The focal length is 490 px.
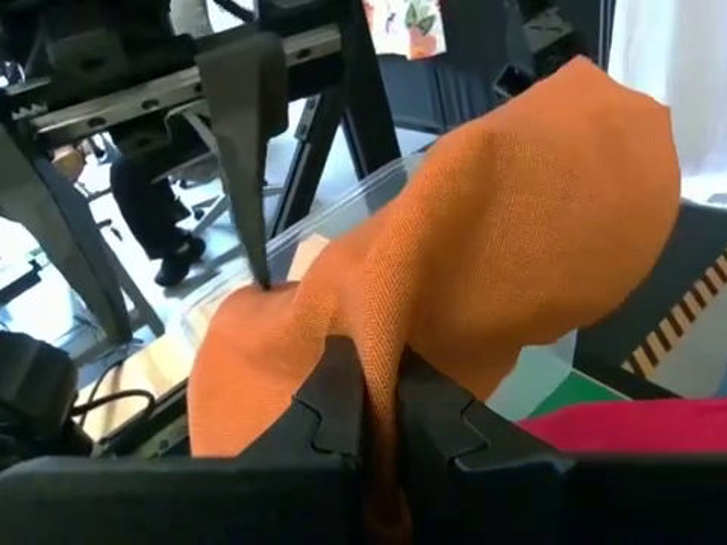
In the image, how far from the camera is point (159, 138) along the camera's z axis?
0.178 m

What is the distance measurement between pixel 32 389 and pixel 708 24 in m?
1.581

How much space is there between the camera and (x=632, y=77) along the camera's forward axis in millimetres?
1420

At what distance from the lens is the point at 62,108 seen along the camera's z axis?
166 mm

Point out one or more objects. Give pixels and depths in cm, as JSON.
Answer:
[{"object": "orange towel", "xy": [514, 241], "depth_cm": 11.4}]

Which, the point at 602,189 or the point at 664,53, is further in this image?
the point at 664,53

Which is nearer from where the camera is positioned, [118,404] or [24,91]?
[24,91]

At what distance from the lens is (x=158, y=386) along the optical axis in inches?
18.16

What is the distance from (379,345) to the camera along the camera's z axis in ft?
0.297

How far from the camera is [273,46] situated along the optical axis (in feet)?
0.541

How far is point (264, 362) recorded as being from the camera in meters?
0.126

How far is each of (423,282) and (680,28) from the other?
1555mm

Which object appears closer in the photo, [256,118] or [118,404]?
[256,118]

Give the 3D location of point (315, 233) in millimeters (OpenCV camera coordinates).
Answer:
(-37, -29, 370)

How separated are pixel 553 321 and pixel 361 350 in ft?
0.184

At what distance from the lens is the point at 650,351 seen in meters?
1.006

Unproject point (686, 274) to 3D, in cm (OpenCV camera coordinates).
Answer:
(72.4, 0.6, 116.7)

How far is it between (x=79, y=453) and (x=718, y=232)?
1.441m
